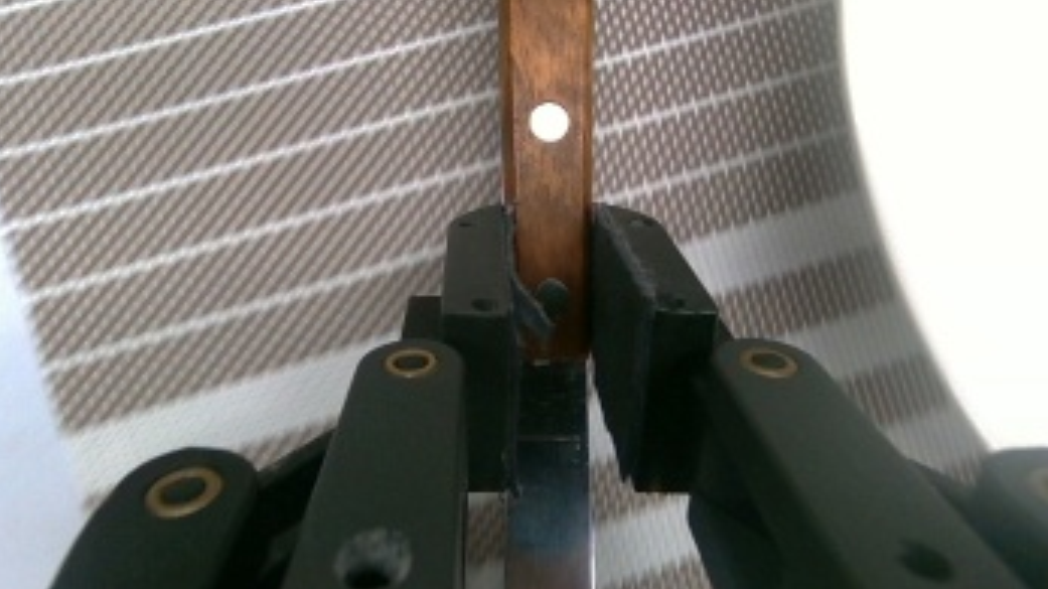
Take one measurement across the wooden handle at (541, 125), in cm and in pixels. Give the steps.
Physical size ~ 1.3 cm
Endpoints: (505, 125), (590, 125)
Size in pixels = 590 - 505 = 85 px
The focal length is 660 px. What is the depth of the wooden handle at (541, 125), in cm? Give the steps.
Depth = focal length * physical size / size in pixels = 660 * 1.3 / 85 = 10.1 cm
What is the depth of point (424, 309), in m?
0.09
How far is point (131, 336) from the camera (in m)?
0.12
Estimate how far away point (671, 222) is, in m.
0.12
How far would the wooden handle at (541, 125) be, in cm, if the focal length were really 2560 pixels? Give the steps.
Depth = focal length * physical size / size in pixels = 2560 * 1.3 / 85 = 39.2 cm
